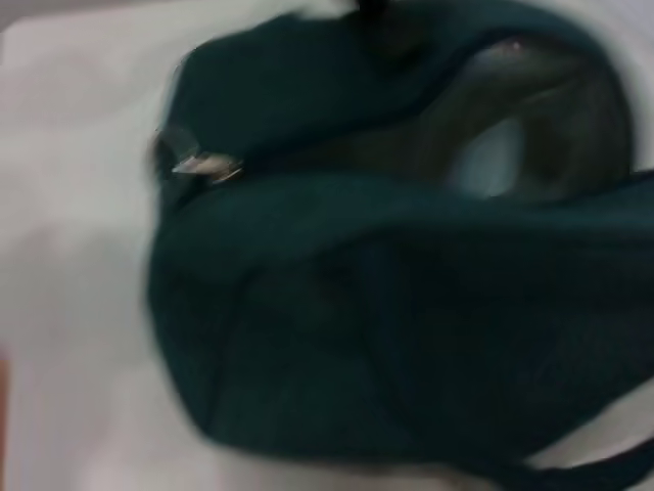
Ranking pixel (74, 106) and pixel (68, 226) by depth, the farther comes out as pixel (74, 106).
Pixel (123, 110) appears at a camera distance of 46.8 centimetres.
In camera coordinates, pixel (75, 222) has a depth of 40.9 centimetres.
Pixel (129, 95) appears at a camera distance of 47.8 centimetres.
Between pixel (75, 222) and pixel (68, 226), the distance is 0.5 centimetres.
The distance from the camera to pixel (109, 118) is 46.4 centimetres.
